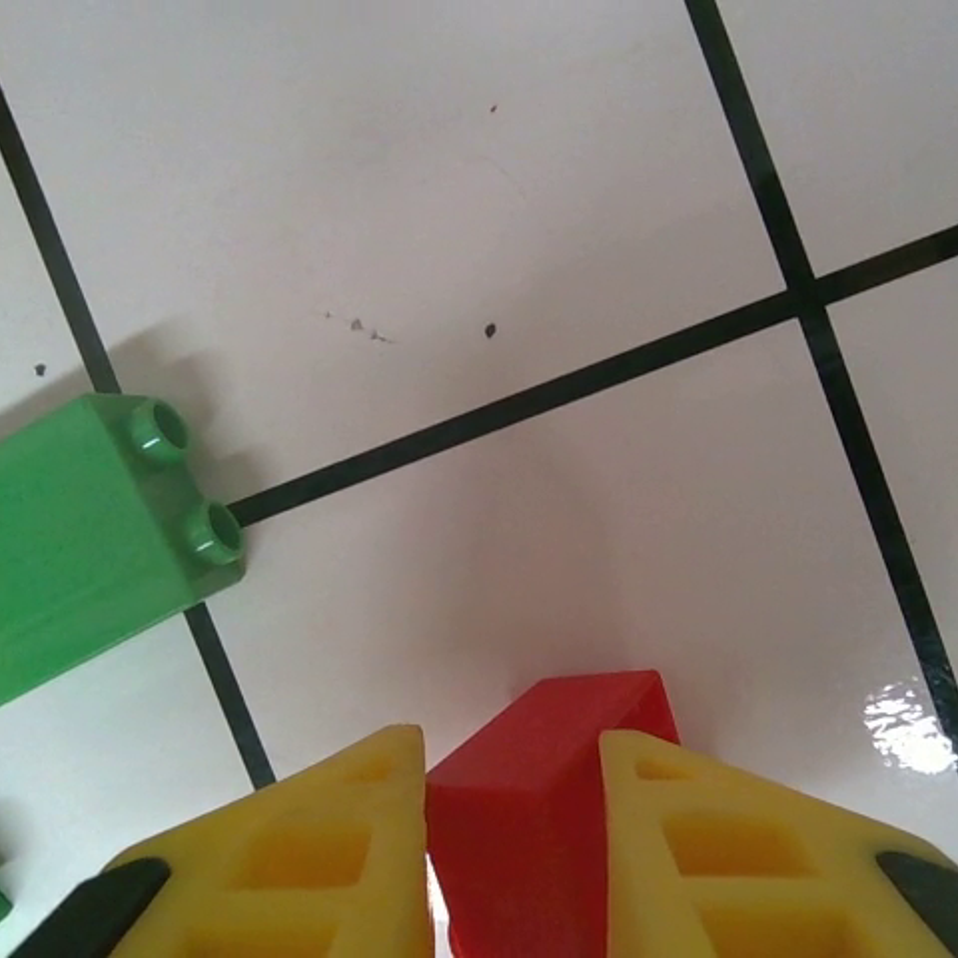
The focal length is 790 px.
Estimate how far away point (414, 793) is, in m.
0.074
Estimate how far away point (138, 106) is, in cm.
11.4
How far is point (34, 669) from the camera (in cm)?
10.7
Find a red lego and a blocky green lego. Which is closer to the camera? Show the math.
Red lego: at (513, 797), depth ≈ 8.2 cm
Blocky green lego: at (70, 537), depth ≈ 10.5 cm
Compare the depths: 8.2 < 10.5
Closer to the camera: red lego
